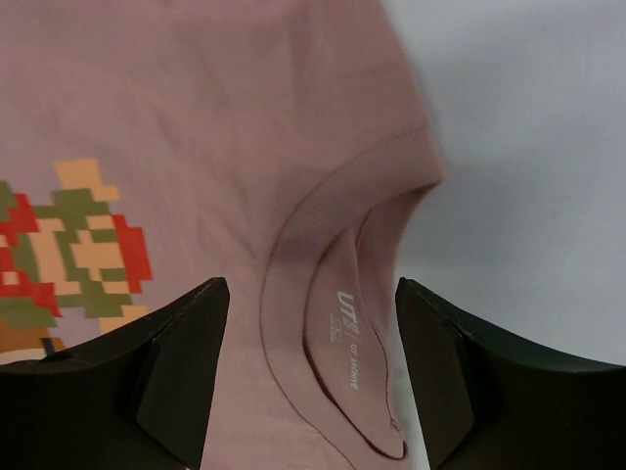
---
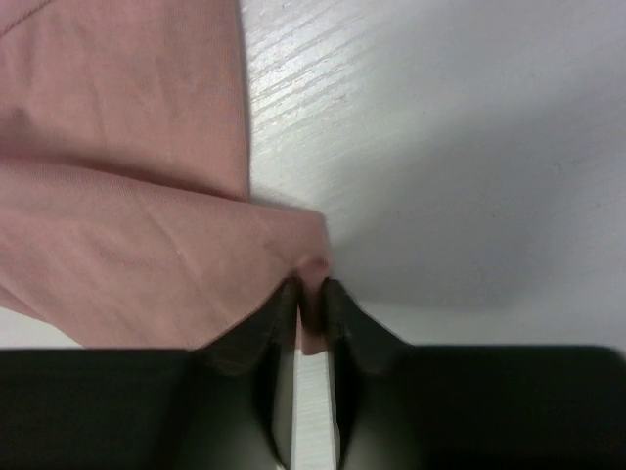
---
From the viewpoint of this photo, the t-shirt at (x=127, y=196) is 13.9 cm away.
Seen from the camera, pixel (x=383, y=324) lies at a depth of 15.2 cm.
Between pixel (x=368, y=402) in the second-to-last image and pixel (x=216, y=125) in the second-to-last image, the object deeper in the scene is pixel (x=368, y=402) in the second-to-last image.
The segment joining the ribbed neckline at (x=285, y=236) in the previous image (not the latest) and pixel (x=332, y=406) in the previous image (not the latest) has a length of 9.9 cm.
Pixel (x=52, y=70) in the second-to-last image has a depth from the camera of 16.6 cm.
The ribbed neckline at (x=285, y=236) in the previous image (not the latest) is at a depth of 18.0 cm.
